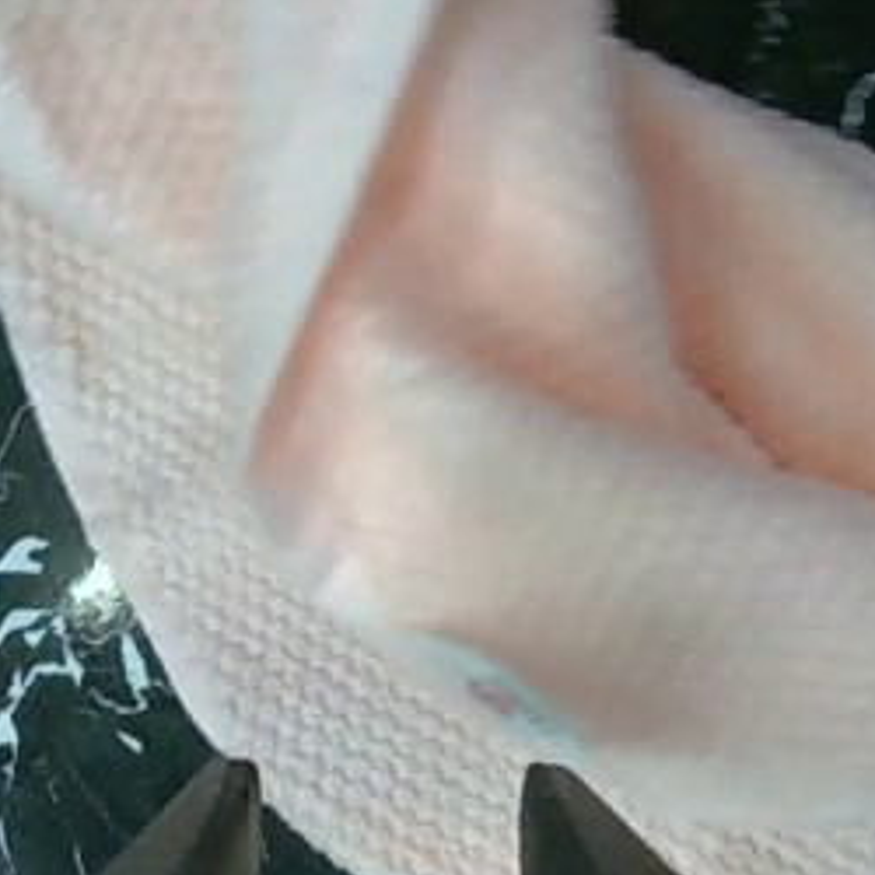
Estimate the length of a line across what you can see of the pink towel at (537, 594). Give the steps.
Real size ≈ 15.6 cm
Edge pixels: (354, 867), (841, 144)
Size in the image = √((841 − 354)² + (867 − 144)²) = 872 px
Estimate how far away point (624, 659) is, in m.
0.210
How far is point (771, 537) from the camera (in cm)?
19.8
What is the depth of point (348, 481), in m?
0.217
